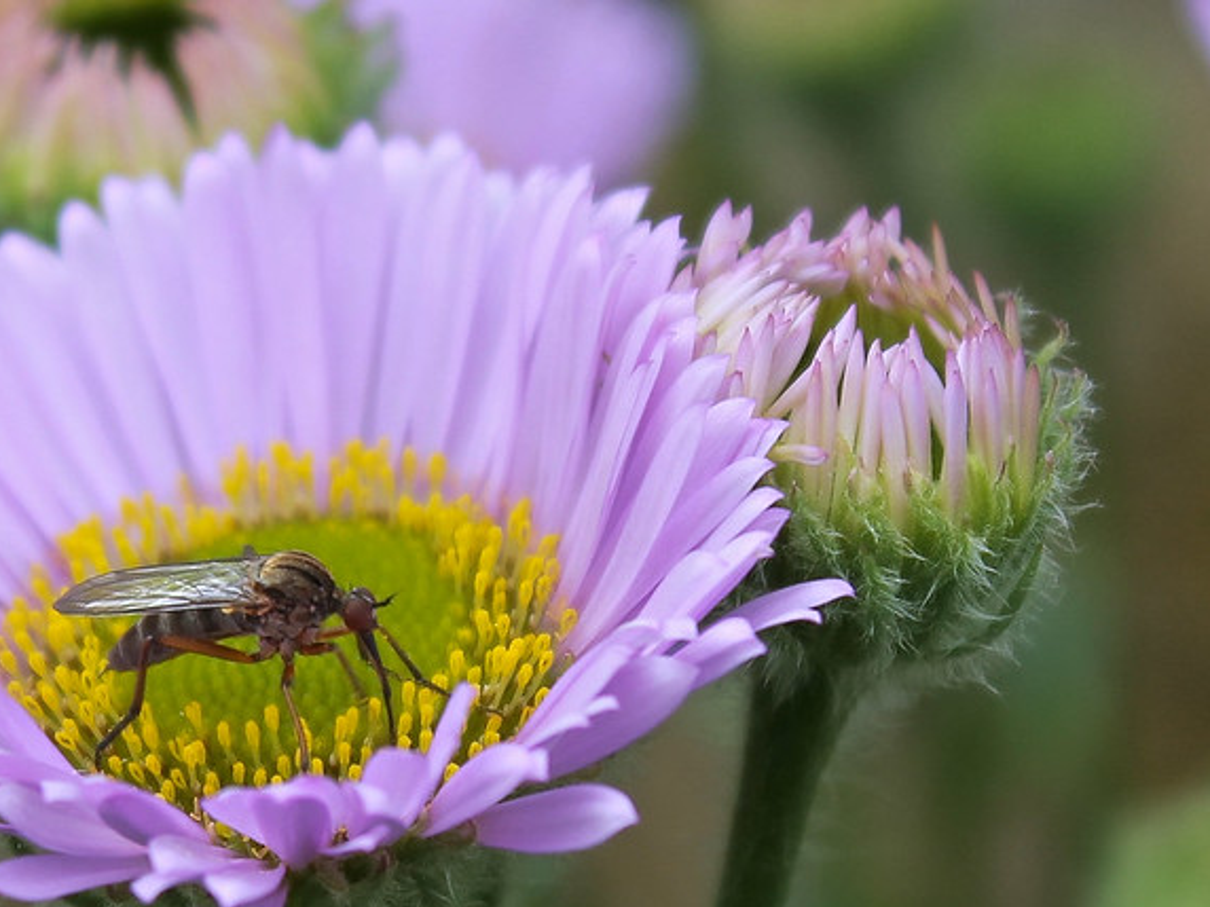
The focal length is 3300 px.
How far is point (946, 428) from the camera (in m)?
0.087
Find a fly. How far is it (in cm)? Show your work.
Position in the image: (235, 614)
Opposite edges: (53, 605), (443, 690)
Apparent span = sqrt((443 - 53)**2 + (690 - 605)**2) = 399 px
Real span ~ 1.2 cm
Depth = focal length * real span / apparent span = 3300 * 1.2 / 399 = 9.9 cm
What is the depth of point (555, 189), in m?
0.096
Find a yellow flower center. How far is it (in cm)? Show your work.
Position in the image: (339, 702)
Opposite edges: (9, 681), (555, 580)
Apparent span = sqrt((555 - 9)**2 + (681 - 580)**2) = 555 px
Real span ~ 1.7 cm
Depth = focal length * real span / apparent span = 3300 * 1.7 / 555 = 10.1 cm
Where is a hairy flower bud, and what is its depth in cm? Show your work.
Position in the image: (900, 434)
Opposite edges: (802, 218), (988, 650)
Apparent span = sqrt((988 - 802)**2 + (650 - 218)**2) = 470 px
Real span ~ 1.2 cm
Depth = focal length * real span / apparent span = 3300 * 1.2 / 470 = 8.4 cm
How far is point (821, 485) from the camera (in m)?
0.087
